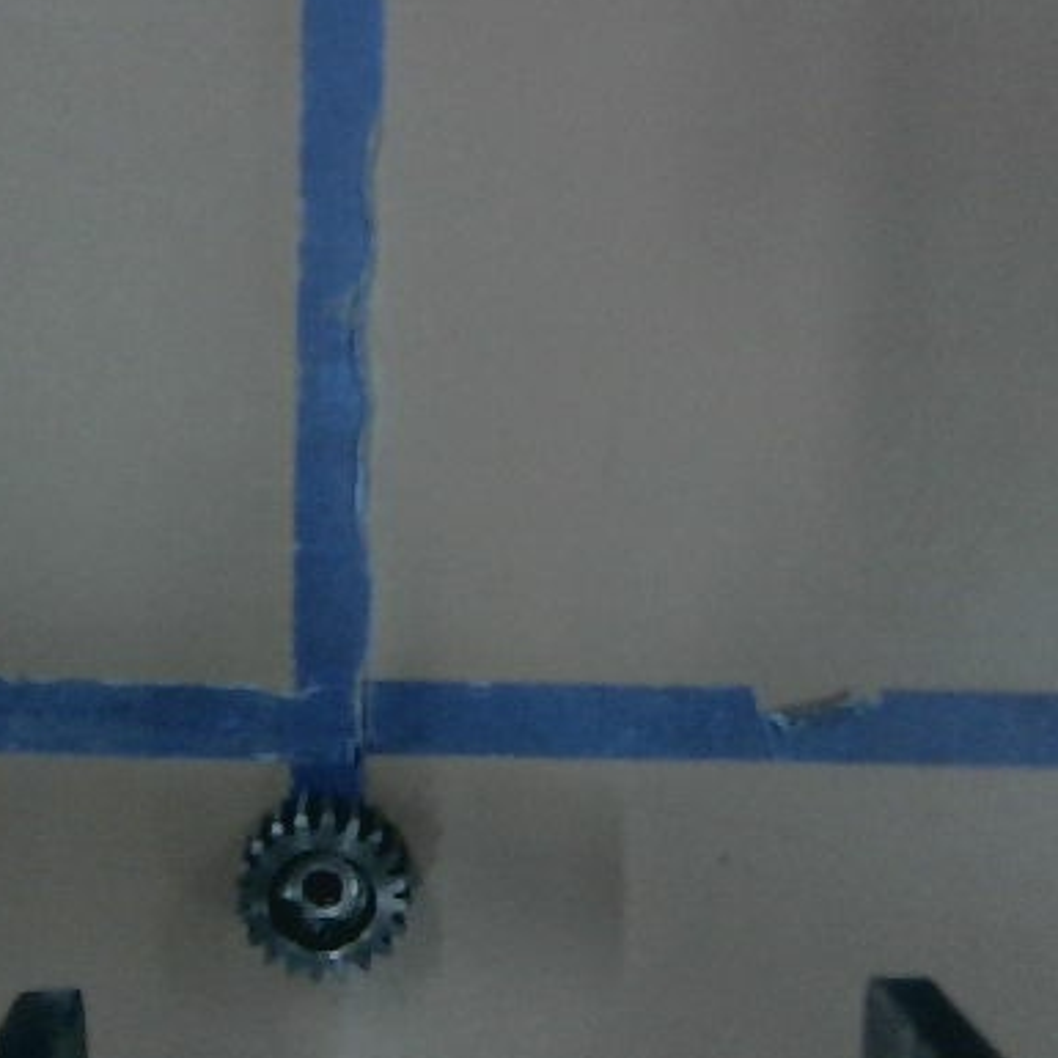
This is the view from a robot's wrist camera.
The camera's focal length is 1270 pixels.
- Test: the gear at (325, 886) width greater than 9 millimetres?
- yes
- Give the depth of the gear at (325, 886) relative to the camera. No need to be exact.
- Its depth is about 162 millimetres.
